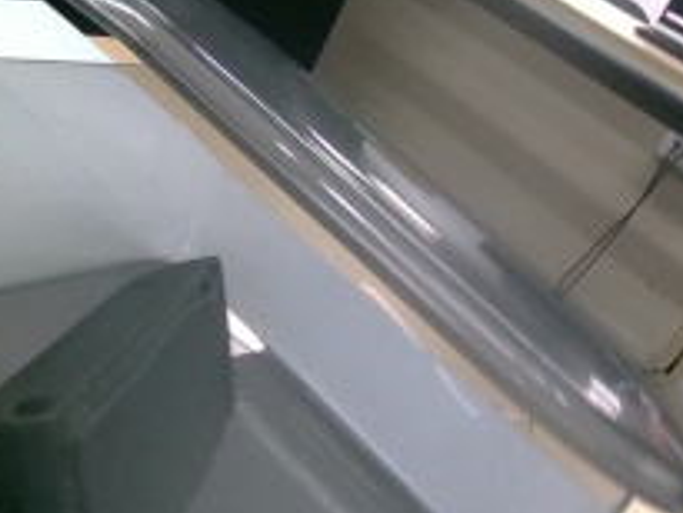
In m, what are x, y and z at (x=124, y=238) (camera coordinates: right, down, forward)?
(-0.093, -0.008, 0.339)

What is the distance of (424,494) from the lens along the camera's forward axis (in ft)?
0.957

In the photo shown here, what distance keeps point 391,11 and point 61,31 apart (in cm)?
120.5

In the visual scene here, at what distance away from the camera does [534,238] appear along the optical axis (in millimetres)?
1506

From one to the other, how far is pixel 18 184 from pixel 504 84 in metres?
1.327

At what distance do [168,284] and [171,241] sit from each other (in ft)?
0.897

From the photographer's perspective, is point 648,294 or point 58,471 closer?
point 58,471

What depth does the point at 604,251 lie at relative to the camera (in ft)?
4.593

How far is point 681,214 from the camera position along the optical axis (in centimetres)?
128.8

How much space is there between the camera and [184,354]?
8.5cm

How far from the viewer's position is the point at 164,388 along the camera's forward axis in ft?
0.264

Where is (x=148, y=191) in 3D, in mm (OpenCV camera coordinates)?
(-81, -28, 331)

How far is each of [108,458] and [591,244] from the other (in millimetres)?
1450

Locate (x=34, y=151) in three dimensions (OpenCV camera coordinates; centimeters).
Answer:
(-10.9, -3.8, 28.3)

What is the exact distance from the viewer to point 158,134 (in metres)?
0.314

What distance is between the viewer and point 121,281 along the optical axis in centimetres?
33.8

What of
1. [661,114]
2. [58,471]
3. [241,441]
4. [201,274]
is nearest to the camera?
[58,471]

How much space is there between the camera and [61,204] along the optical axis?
30.6 centimetres

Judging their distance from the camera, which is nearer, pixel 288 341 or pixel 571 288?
pixel 288 341

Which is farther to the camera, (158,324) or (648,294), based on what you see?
(648,294)

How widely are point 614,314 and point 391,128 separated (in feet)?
2.194

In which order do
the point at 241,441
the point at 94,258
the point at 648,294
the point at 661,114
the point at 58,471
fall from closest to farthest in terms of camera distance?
the point at 58,471, the point at 241,441, the point at 94,258, the point at 661,114, the point at 648,294

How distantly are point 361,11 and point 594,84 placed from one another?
597mm
